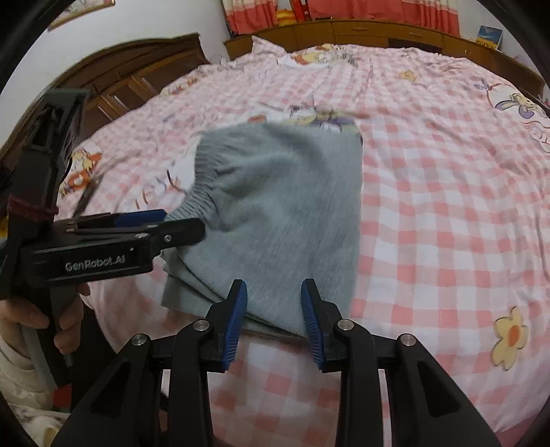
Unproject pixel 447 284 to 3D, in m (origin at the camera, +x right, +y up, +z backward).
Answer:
(0.131, -0.041, -0.118)

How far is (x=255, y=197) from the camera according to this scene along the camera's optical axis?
0.158 meters

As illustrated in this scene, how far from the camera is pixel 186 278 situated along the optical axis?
145 millimetres

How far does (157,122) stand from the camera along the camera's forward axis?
51.6 cm

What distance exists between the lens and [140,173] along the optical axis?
1.168 ft

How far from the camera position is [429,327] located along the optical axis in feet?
0.348

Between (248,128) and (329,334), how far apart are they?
0.585 ft

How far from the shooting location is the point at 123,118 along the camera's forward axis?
0.654 m

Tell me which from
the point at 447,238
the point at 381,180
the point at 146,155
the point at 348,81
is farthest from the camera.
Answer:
the point at 146,155

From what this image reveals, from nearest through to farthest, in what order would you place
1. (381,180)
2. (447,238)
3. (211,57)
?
(447,238) → (381,180) → (211,57)

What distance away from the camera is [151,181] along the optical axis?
292mm

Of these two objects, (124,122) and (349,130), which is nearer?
(349,130)

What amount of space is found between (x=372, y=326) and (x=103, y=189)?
1.789 ft

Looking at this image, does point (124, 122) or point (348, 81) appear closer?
point (348, 81)

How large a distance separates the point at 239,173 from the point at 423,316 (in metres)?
0.174

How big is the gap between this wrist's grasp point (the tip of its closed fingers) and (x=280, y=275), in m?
0.010

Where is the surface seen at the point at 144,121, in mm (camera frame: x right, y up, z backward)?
(-479, 404, -592)

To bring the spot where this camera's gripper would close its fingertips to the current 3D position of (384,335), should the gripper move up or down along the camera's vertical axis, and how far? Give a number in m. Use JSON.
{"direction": "down", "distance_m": 0.032}

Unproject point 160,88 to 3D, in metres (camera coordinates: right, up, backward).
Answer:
(-0.752, 0.931, -0.999)

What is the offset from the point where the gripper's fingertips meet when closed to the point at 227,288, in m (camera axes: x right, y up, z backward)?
(-0.033, -0.002, -0.006)

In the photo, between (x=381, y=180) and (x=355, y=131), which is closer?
(x=381, y=180)

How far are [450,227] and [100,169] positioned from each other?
0.772 m

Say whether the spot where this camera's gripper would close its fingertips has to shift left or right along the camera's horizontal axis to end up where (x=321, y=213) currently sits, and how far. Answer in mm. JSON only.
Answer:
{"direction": "right", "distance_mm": 31}

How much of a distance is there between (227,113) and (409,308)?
1.642 ft

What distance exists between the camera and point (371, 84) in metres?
0.348

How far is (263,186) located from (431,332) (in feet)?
0.543

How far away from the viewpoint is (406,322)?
11.5 cm
